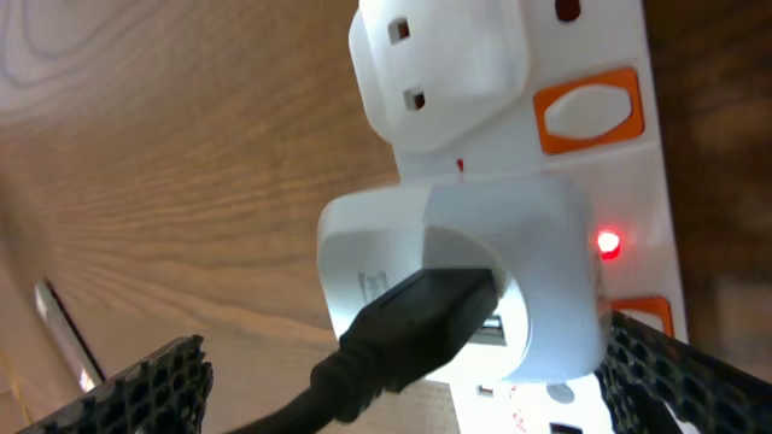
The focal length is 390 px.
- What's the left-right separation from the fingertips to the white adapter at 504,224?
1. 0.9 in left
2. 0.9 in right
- 2
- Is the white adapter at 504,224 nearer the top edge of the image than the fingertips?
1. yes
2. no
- 1
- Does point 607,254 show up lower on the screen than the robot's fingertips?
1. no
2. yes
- 1
